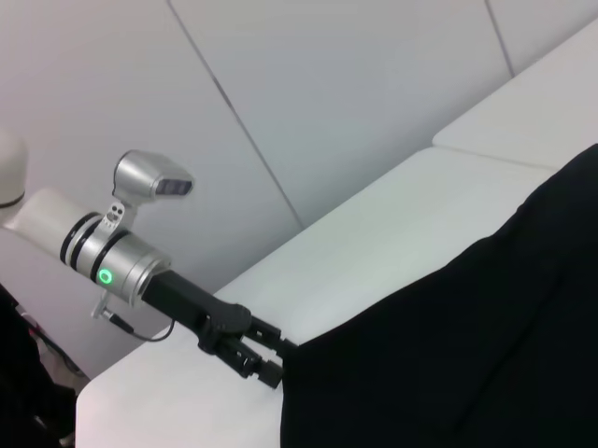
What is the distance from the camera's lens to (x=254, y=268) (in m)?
0.78

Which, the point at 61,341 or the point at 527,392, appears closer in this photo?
the point at 527,392

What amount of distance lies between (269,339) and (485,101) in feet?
1.70

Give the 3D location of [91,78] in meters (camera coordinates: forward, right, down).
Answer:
(0.702, -0.262, -0.181)

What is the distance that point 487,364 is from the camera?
1.430 feet

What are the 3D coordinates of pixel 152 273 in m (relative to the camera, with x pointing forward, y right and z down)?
(0.517, -0.138, 0.044)

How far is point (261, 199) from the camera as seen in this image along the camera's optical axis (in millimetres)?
828

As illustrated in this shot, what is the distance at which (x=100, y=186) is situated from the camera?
2.458 ft

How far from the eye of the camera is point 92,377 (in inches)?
32.26

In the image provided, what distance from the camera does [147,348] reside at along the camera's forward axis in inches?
29.26

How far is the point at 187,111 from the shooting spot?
0.75m

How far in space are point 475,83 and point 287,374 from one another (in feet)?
1.83

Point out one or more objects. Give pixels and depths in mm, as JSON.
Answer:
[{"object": "shirt", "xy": [467, 355], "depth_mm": 454}, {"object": "pale panelled wall", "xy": [327, 93], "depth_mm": 802}]

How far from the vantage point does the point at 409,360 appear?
0.48 meters

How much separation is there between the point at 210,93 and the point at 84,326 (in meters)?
0.37

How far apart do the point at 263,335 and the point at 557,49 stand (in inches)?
25.58

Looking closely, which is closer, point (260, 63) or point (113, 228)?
point (113, 228)

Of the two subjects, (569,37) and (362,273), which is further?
(569,37)
